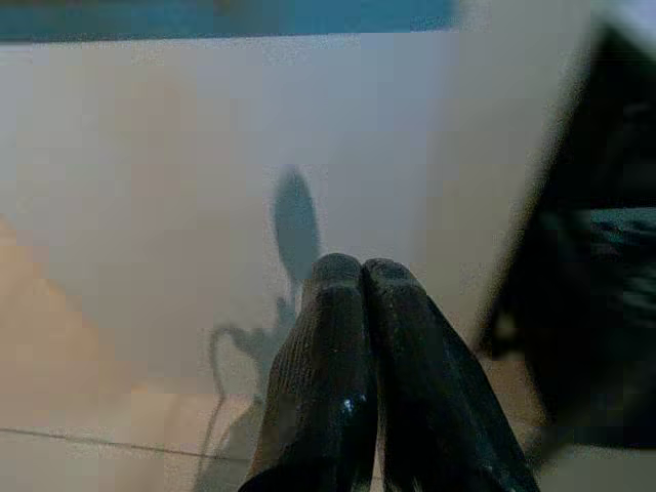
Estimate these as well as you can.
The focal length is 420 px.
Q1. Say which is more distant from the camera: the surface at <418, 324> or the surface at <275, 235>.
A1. the surface at <275, 235>

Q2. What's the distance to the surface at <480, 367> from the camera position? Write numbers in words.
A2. seven centimetres

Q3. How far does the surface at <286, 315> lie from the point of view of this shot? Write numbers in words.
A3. fifty-six centimetres

